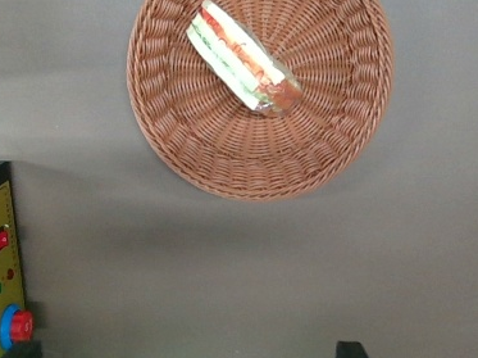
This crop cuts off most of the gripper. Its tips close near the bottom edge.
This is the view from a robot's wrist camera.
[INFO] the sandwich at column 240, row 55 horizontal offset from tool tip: 2.4 centimetres right.
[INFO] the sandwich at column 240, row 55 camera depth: 50.2 centimetres.
